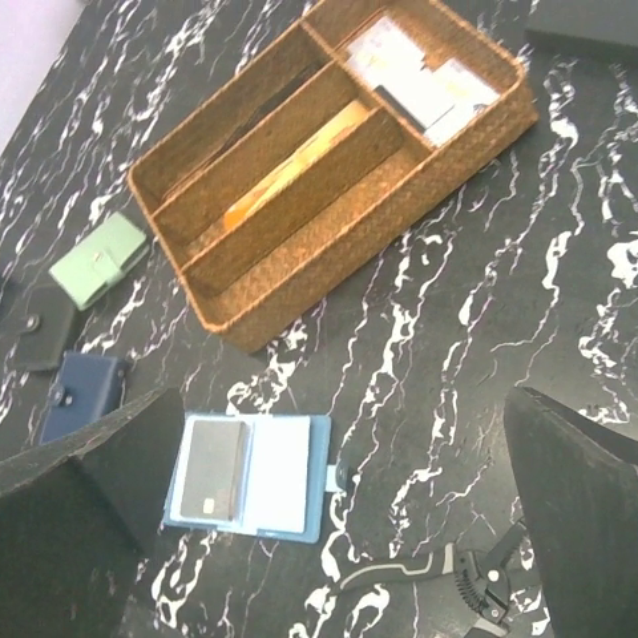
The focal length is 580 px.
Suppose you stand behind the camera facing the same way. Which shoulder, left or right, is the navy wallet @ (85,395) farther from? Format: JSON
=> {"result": "right"}
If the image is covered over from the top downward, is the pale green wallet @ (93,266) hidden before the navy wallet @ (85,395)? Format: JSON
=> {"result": "yes"}
